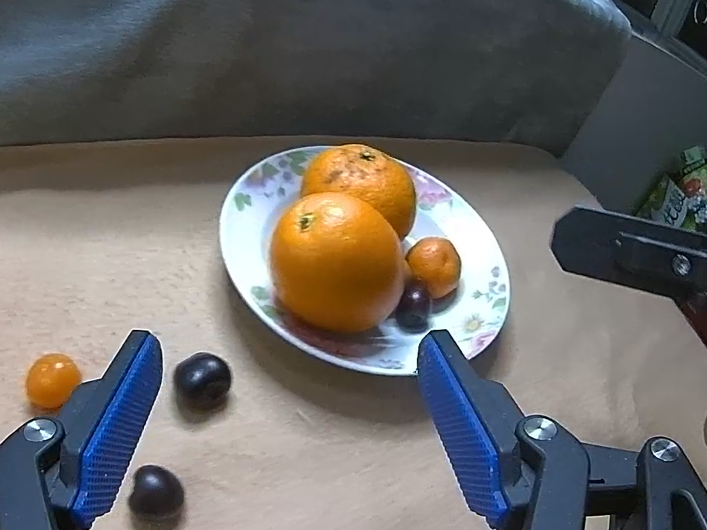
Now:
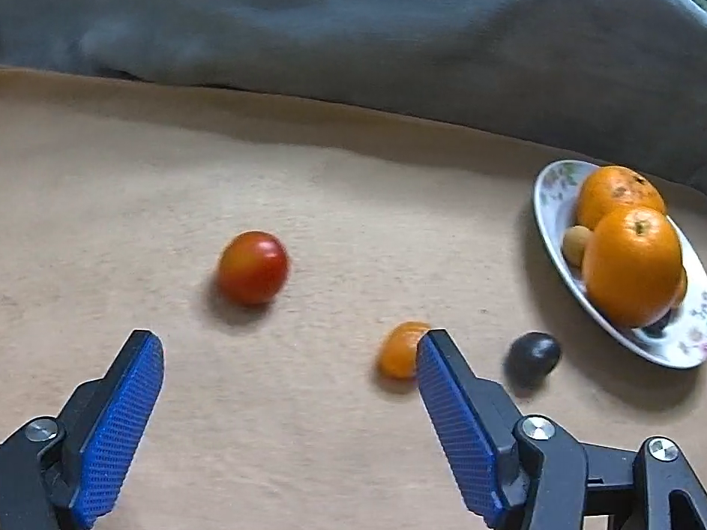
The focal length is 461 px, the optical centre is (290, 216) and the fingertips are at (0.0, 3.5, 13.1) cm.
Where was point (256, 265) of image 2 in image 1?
out of view
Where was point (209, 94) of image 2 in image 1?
out of view
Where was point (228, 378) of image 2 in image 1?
out of view
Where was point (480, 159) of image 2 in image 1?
[184, 169]
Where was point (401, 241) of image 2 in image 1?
[80, 271]
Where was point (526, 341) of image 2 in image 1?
[191, 364]
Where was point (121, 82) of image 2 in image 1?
out of view
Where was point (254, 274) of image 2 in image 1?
out of view
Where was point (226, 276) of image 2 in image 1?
out of view
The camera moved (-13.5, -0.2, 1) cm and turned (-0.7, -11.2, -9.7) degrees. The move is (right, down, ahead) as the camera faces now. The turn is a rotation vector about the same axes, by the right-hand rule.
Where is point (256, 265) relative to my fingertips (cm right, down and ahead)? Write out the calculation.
In image 1: out of view, so can't triangulate
Depth ≈ 19.1 cm
Right of the camera = (x - centre x) * depth / focal length = (256 - 290) * 19.1 / 461 = -1.4 cm
Down from the camera = (y - centre y) * depth / focal length = (265 - 216) * 19.1 / 461 = 2.0 cm
From the fingertips = (right, down, depth) - fingertips = (-1.4, 2.0, 19.1) - (0.0, 3.5, 13.1) = (-1.4, -1.5, 6.0) cm
If I closed now, would that point be between the fingertips? no
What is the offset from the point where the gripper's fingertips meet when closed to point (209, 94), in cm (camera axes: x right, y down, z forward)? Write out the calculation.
In image 1: out of view, so can't triangulate
Depth ≈ 28.1 cm
Right of the camera ≈ -5.1 cm
Down from the camera ≈ -7.7 cm
From the fingertips = (right, down, depth) - fingertips = (-5.1, -7.7, 28.1) - (0.0, 3.5, 13.1) = (-5.1, -11.2, 15.0) cm
If I closed now, would that point be between the fingertips? no
